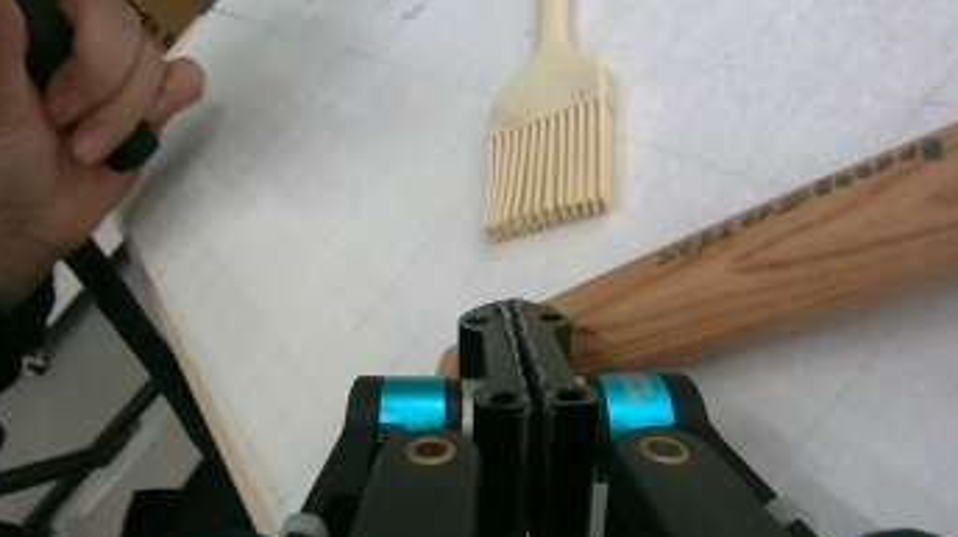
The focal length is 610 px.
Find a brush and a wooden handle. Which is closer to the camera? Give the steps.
Brush: at (550, 148), depth: about 14.0 cm
Wooden handle: at (920, 215), depth: about 8.3 cm
Comparison: 8.3 < 14.0
Answer: wooden handle
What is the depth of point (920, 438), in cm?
8.4
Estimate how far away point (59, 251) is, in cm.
27.5
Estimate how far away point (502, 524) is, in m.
0.076
